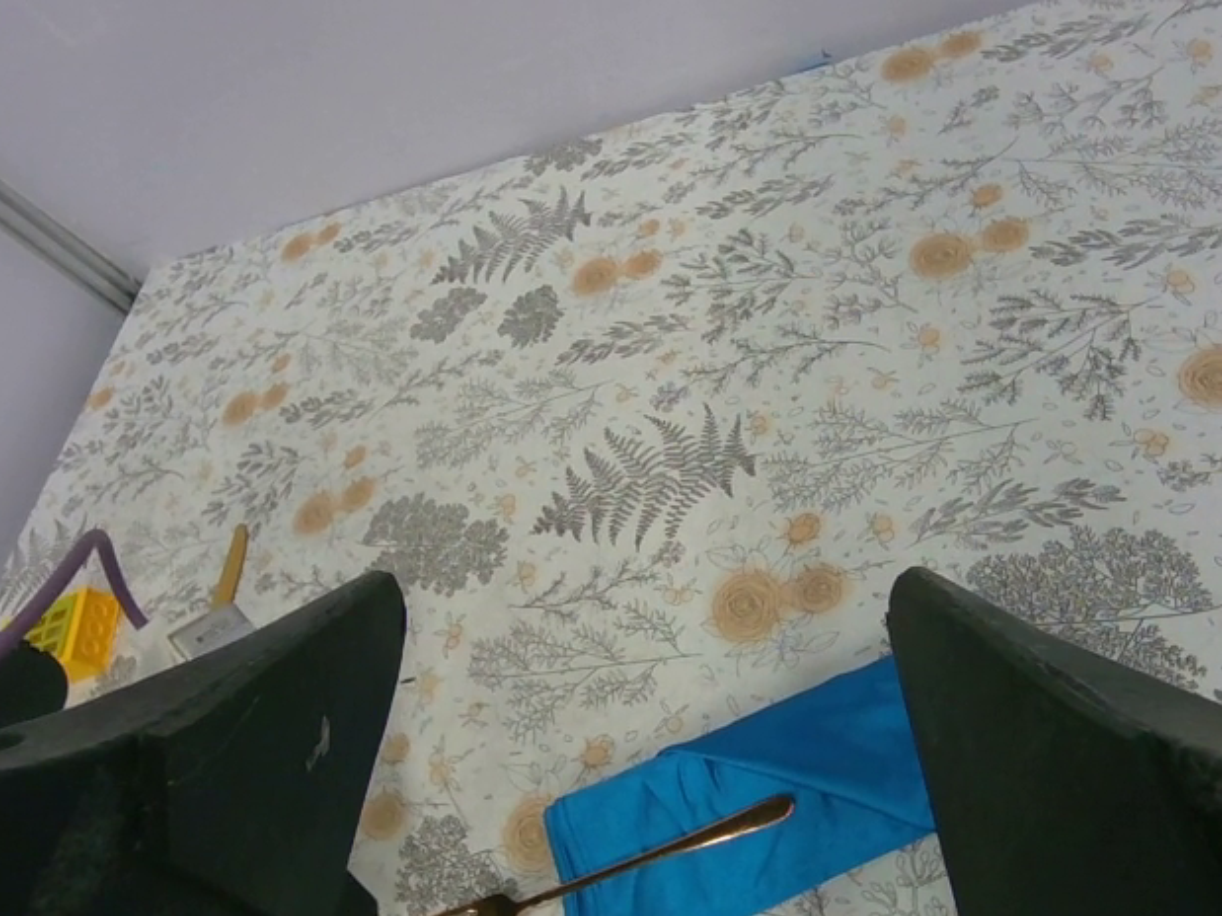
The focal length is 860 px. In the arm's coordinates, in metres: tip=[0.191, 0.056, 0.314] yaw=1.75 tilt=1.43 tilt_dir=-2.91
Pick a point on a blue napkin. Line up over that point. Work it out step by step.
Blue napkin: pixel (824, 749)
Where the gripper would land: (905, 841)
Offset right in the image ≈ -0.030 m
Offset up in the image ≈ 0.041 m
Image right, in the arm's axes = (cos(yaw), sin(yaw)) = (cos(1.75), sin(1.75)) = (-0.178, 0.984)
Image up, in the arm's axes = (-sin(yaw), cos(yaw)) = (-0.984, -0.178)
Move = offset right * image right + offset up * image up = -0.030 * (-0.178, 0.984) + 0.041 * (-0.984, -0.178) = (-0.035, -0.037) m
New position = tip + move = (0.191, 0.056) + (-0.035, -0.037) = (0.156, 0.019) m
Distance to move = sqrt((-0.035)^2 + (-0.037)^2) = 0.051 m
Lined up already (within 0.02 m)? 0.051 >= 0.02, so no
